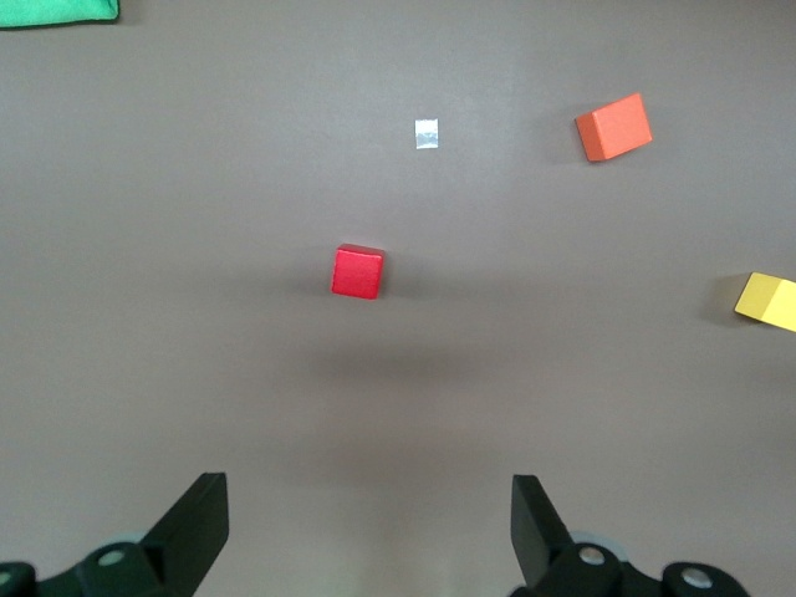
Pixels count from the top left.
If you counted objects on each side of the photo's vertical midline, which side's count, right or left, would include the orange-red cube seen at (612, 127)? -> right
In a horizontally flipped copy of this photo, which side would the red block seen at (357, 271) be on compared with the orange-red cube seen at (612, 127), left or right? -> right
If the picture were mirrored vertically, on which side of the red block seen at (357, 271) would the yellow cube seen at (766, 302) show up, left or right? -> right
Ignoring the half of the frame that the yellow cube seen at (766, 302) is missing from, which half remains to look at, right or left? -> right
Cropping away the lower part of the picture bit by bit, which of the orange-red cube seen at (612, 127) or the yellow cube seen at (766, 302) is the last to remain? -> the orange-red cube
